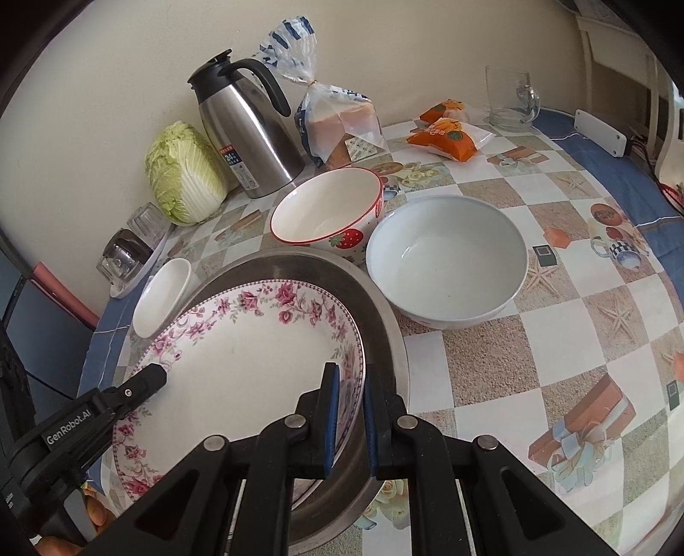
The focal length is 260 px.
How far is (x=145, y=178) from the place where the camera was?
1.600 feet

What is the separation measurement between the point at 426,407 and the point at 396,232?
134 mm

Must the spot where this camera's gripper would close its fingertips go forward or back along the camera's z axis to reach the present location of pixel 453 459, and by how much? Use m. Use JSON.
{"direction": "back", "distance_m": 0.066}

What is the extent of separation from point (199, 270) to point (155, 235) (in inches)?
12.50

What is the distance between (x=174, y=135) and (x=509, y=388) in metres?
0.567

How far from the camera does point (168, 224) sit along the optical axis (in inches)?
20.97

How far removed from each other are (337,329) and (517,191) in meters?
0.263

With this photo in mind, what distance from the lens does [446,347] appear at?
18.4cm

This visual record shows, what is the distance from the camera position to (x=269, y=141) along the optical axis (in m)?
0.361

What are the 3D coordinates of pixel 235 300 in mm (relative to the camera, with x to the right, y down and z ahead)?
(-89, -1, 196)

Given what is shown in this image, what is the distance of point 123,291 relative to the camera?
456 millimetres

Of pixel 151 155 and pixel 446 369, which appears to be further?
pixel 151 155

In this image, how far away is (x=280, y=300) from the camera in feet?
0.616

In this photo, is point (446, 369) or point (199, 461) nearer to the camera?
point (199, 461)

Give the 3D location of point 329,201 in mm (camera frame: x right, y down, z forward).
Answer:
(-20, -114, 282)

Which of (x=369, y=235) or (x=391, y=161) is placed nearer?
(x=369, y=235)

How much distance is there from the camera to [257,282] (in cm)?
19.8

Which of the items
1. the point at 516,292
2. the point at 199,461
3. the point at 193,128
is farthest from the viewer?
the point at 193,128

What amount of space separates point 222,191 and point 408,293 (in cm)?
44.1

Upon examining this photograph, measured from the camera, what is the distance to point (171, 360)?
0.567ft

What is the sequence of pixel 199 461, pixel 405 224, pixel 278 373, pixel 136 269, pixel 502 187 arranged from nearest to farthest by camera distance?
pixel 199 461 < pixel 278 373 < pixel 405 224 < pixel 502 187 < pixel 136 269

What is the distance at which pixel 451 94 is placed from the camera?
373 mm

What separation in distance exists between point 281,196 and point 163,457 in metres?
0.393

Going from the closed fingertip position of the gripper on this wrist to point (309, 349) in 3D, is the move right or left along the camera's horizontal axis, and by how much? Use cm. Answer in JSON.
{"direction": "left", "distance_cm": 2.4}

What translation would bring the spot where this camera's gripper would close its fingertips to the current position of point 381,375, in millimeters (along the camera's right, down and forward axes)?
(17, 3, 5)

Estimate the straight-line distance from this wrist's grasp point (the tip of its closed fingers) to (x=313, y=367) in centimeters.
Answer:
3.1

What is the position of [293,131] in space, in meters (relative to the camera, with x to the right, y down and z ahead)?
(-0.101, -0.323, 0.416)
